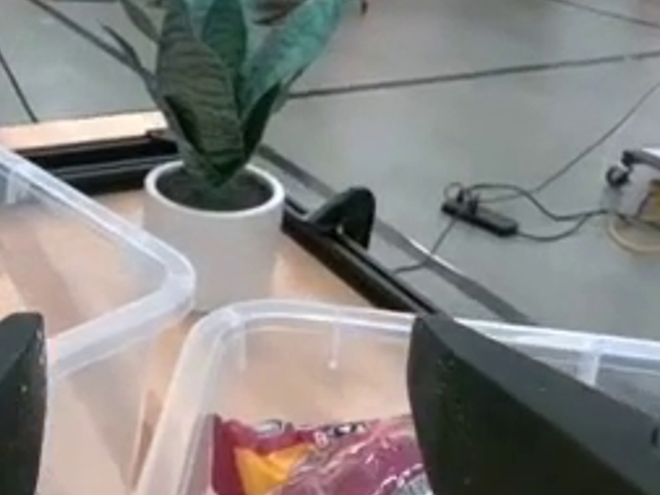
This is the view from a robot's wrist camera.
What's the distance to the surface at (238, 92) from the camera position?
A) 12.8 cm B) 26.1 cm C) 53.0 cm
C

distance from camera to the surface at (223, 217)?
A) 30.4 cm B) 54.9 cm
B

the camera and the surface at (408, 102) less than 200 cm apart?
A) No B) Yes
A

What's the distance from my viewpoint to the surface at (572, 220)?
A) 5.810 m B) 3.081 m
B

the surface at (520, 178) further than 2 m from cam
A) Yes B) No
A

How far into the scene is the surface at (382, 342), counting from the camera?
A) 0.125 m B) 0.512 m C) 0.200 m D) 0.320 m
D

